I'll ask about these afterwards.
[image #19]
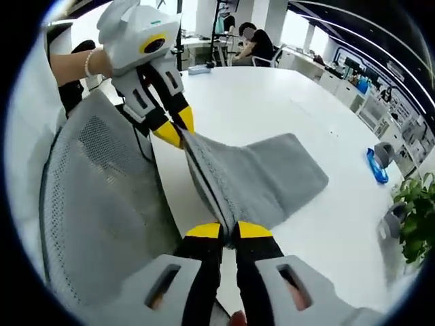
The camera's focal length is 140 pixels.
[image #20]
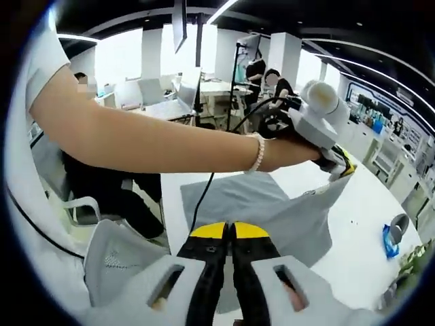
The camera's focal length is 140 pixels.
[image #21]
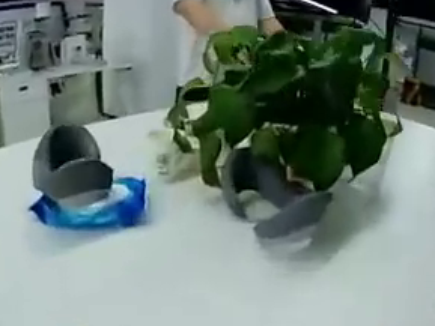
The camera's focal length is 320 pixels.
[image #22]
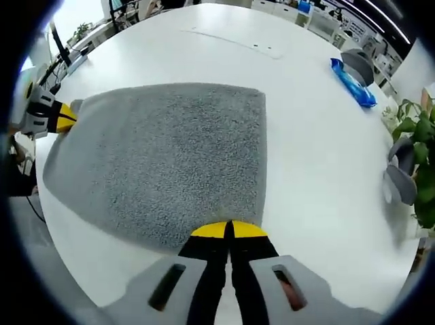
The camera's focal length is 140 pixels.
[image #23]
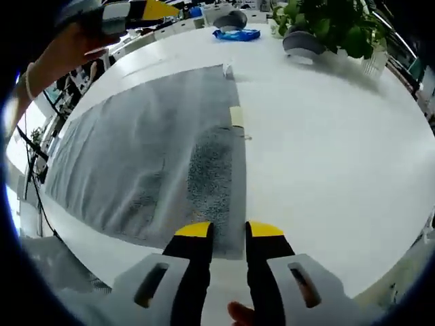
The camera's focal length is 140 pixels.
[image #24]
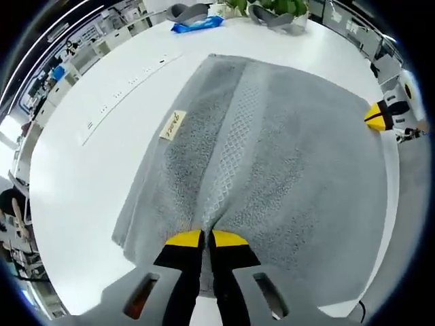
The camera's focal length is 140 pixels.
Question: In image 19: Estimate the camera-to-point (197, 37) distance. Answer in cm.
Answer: 226.7

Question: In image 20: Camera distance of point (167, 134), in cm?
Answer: 12.6

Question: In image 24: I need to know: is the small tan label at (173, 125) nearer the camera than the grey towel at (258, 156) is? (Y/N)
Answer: N.

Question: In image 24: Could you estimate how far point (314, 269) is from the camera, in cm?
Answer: 8.6

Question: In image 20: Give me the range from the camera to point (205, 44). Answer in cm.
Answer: 340.1

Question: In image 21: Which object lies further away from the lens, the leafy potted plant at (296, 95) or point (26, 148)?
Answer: point (26, 148)

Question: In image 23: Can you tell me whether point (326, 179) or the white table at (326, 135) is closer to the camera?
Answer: point (326, 179)

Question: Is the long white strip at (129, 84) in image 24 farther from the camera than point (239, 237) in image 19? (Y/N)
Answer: Y.

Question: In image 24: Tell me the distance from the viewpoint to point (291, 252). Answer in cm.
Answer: 9.8

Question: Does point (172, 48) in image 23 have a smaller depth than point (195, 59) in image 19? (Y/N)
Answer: Y.

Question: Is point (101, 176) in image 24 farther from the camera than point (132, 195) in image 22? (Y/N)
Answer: Y.

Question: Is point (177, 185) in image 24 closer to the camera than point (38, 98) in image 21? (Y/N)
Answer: Y.

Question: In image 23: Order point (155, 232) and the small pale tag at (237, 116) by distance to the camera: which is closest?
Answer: point (155, 232)

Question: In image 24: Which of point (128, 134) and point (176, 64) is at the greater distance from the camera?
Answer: point (176, 64)

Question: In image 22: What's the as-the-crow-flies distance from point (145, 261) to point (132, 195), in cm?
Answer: 7.0

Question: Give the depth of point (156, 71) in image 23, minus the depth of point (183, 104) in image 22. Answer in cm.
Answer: 18.0

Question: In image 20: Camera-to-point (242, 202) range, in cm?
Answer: 43.5

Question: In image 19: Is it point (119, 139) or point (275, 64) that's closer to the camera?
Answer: point (119, 139)

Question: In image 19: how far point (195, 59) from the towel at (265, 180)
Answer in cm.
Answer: 304.4

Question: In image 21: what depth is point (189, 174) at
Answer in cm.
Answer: 57.6

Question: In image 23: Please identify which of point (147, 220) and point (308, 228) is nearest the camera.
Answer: point (308, 228)

